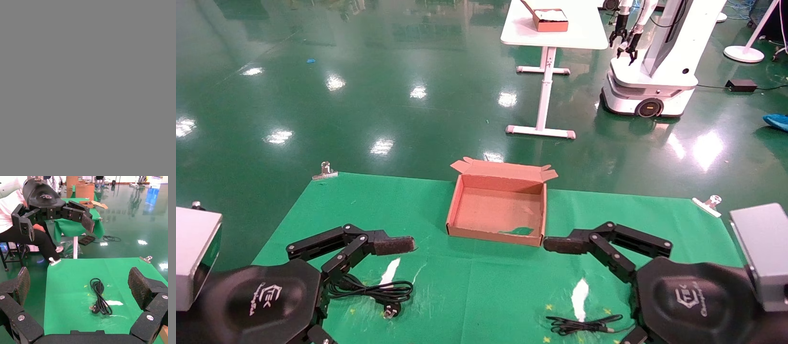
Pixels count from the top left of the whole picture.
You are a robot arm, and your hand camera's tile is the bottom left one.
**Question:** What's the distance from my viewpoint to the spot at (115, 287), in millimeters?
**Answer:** 755 mm from the camera.

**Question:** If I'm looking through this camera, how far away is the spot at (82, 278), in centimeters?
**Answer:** 80 cm.

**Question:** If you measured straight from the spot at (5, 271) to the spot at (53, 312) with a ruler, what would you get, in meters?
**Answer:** Estimated: 1.46 m.

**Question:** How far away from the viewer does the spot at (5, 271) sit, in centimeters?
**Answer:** It's 179 cm away.

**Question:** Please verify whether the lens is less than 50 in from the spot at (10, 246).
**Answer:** no

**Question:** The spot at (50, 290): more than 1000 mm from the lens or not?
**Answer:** no

